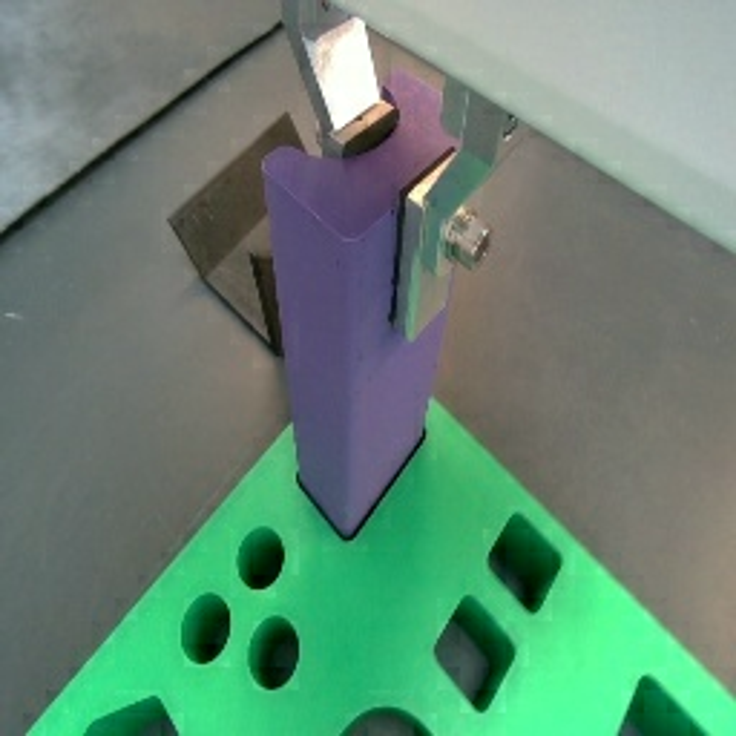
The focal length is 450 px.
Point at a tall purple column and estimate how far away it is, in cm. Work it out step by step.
Position in the image: (357, 392)
Opposite edges: (359, 159), (359, 527)
Span in the image = 527 - 159 = 368 px
Actual span ≈ 13.2 cm
Depth = focal length × actual span / span in the image = 450 × 13.2 / 368 = 16.1 cm
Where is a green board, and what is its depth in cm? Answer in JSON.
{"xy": [461, 608], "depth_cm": 21.7}
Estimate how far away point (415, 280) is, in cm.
12.8
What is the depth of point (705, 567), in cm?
25.4
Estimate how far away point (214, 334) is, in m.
0.320
